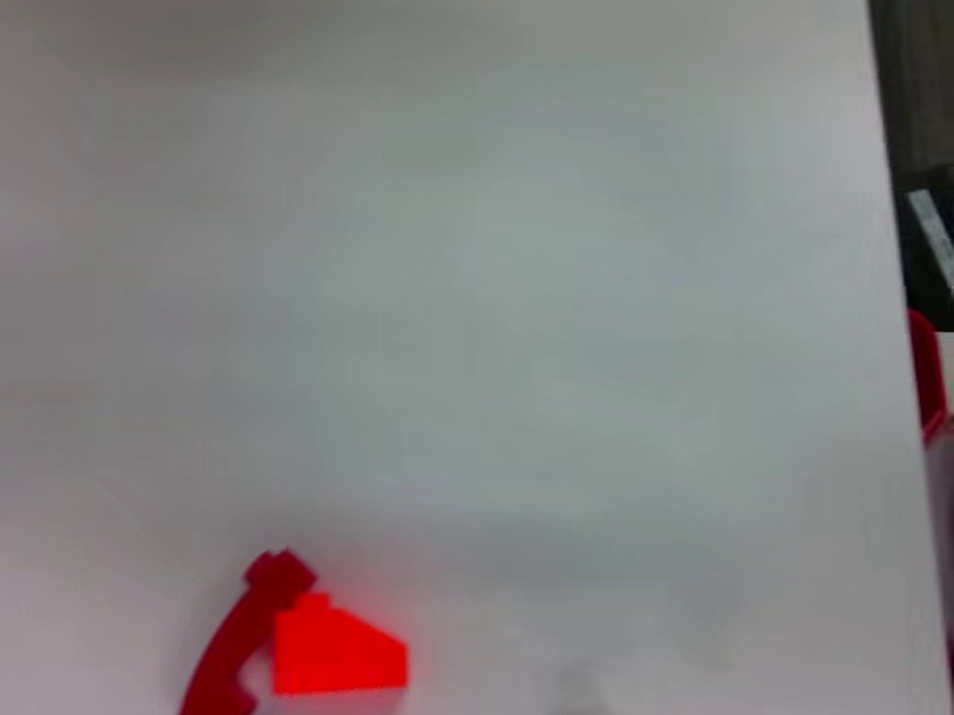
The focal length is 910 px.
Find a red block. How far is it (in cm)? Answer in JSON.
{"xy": [330, 651], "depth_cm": 21.6}
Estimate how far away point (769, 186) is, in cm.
27.3
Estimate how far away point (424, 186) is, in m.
0.27
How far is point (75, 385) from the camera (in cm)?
24.6
